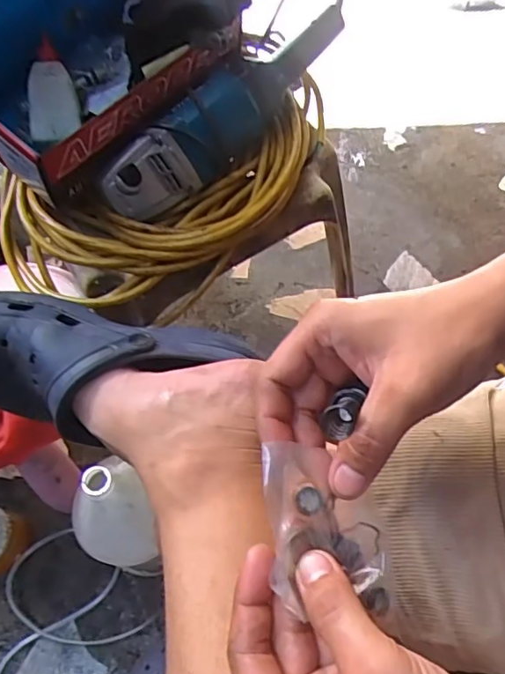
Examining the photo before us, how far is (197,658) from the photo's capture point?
31.4cm

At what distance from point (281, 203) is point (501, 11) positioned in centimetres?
122.5

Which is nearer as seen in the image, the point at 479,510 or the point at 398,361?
the point at 398,361

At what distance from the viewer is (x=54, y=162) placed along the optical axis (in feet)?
2.104

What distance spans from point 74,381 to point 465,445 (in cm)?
28.7

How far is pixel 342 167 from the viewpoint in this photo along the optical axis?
1317 mm

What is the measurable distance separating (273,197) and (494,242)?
26.48 inches

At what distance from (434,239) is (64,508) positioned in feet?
2.887

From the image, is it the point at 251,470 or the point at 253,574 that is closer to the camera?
the point at 253,574

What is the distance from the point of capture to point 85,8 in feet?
2.500

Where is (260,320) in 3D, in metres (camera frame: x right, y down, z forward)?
(0.017, -0.033, 1.128)

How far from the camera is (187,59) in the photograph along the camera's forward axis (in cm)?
70.4

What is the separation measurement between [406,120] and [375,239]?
2.502ft

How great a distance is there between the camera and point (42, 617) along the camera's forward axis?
0.888m

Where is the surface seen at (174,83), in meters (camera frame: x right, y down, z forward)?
(-0.095, -0.310, 0.709)

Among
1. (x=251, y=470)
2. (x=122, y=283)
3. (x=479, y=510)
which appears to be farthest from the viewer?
(x=122, y=283)

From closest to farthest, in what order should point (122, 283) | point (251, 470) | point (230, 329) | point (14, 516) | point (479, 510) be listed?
1. point (479, 510)
2. point (251, 470)
3. point (122, 283)
4. point (14, 516)
5. point (230, 329)

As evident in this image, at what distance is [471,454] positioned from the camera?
35.8cm

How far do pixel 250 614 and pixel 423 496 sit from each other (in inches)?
6.04

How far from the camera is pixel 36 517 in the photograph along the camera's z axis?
3.149ft

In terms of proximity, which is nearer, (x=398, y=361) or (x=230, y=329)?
(x=398, y=361)

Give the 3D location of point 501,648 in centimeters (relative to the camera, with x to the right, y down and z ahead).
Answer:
(15.9, 19.9, 34.6)

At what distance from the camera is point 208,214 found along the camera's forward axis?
2.311 feet
